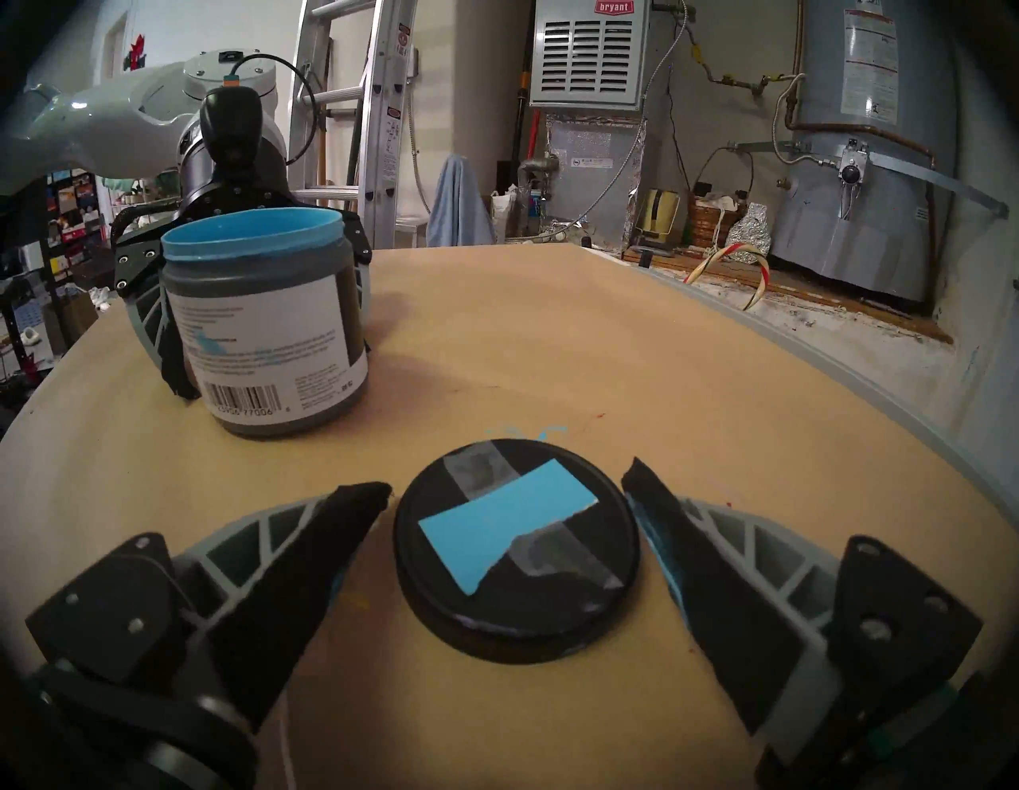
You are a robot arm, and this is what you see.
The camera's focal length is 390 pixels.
In a left-right mirrored copy of the photo, which side of the paint jar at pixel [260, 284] is the round black lid on, left or right?
Answer: left
If the wrist rolled 180 degrees so the camera is upside down, would the paint jar show up to the left or right of the round black lid?
Answer: right
If the robot collected items in top-down order as shown in the photo, which of the paint jar or the round black lid would be collected earlier?
Answer: the paint jar
Suppose a person claims the ladder is closer to the lens than the paint jar. Is that person wrong or right?
Answer: wrong
If y increases upward from the bottom of the image, is the y of the round black lid minus the y of the paint jar positive or negative?
Answer: negative
